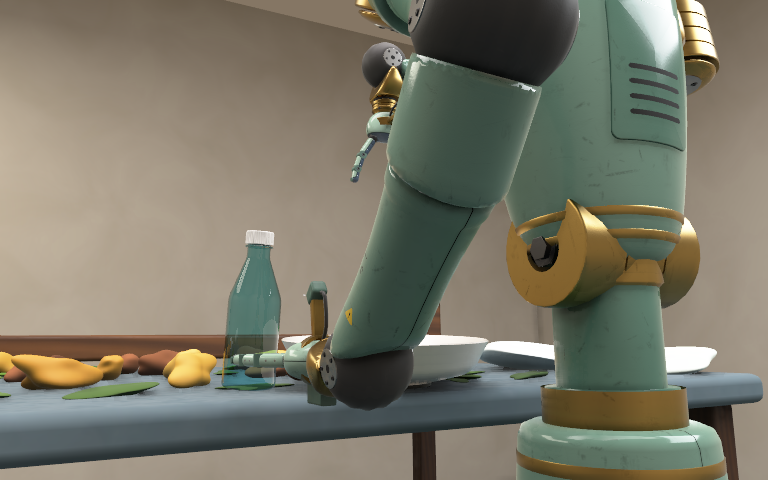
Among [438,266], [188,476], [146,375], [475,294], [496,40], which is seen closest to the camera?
[496,40]

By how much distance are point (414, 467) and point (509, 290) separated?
226.7 cm

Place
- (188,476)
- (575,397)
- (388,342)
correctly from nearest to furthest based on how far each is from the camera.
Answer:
(388,342) < (575,397) < (188,476)

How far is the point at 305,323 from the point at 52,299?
1164 millimetres

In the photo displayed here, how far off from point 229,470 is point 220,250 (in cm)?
104.3

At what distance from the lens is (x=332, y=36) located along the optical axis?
3.54 metres

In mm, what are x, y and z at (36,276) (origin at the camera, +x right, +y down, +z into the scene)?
(-1495, 157, 2680)

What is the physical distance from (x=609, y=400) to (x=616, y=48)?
0.945ft

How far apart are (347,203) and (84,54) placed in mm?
1464

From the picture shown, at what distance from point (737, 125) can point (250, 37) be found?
2.43 metres

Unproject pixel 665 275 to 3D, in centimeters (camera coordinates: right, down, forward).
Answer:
(24.4, 3.1, 54.0)

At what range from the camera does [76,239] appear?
2774 millimetres

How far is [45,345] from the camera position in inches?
54.81

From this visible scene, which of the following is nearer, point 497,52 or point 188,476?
point 497,52

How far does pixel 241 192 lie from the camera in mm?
3158

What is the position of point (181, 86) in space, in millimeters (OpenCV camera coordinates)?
(-1006, -763, 3097)

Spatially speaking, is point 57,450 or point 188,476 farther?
point 188,476

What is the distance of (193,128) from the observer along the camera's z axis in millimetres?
3093

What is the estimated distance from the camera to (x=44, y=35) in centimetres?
283.9

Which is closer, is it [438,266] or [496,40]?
[496,40]

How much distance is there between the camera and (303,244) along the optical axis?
3271 millimetres

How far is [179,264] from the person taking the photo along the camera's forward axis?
2.96m

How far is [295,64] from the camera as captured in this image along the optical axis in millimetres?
3407
